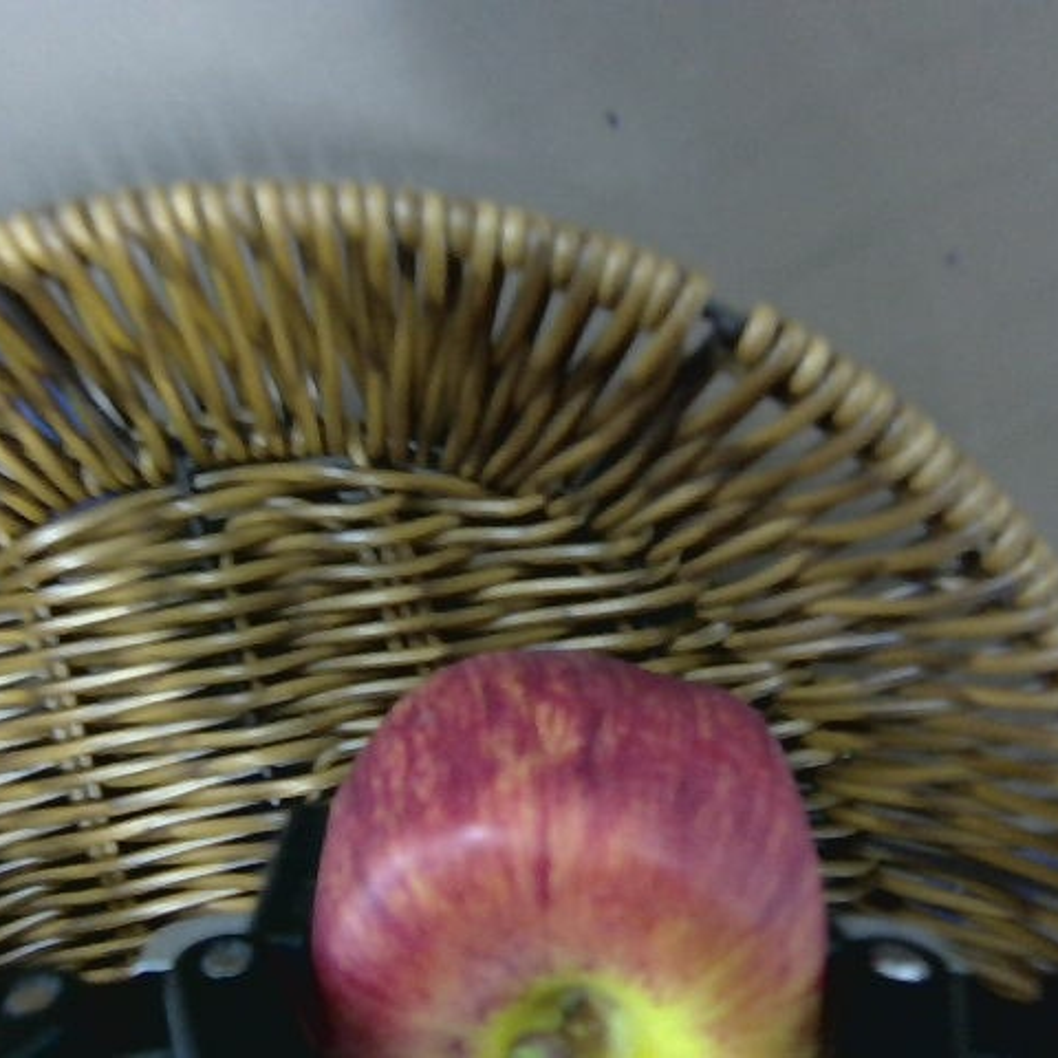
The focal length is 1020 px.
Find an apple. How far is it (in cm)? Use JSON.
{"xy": [571, 860], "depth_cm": 10.4}
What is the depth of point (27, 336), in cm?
14.9
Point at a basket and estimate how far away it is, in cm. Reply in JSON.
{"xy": [106, 501], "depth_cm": 17.3}
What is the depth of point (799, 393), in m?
0.136
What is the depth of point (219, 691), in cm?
17.6
